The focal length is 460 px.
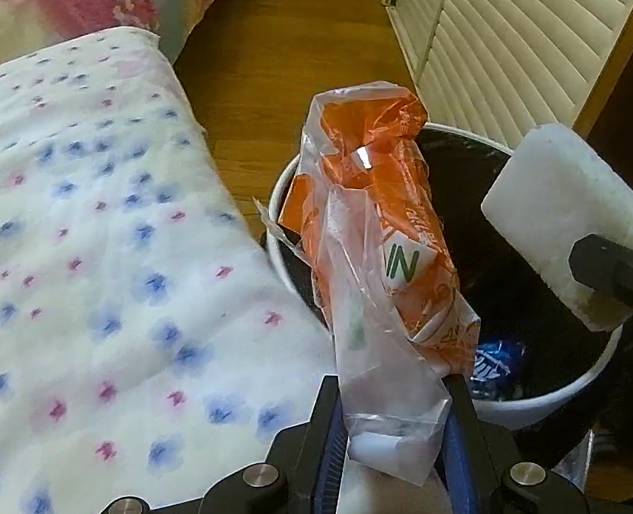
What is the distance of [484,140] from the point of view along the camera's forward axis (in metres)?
0.285

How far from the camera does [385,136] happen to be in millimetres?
132

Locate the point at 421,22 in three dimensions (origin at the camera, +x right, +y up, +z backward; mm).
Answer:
(300, 734, -1264)

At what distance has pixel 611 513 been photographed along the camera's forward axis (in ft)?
0.190

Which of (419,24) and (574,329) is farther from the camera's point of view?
(419,24)

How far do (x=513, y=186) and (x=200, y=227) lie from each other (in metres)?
0.129

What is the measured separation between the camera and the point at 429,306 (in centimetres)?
10.4

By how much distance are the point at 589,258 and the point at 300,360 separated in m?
0.108

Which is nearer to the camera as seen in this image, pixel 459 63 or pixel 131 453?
pixel 131 453

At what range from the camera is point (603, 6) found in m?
0.442

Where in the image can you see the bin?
[542, 395]

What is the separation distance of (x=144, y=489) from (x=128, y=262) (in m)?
0.091

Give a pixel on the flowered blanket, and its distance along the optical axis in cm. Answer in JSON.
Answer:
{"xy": [55, 321], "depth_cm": 15.7}

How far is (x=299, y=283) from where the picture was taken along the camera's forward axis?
199mm

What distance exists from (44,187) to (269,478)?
19.7 cm

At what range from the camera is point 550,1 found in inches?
22.33

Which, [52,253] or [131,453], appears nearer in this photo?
[131,453]

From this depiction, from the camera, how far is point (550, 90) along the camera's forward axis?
23.05 inches

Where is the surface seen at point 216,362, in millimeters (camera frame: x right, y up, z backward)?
(-35, -36, -154)

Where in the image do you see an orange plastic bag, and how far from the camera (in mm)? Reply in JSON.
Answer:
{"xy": [380, 210], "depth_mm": 112}
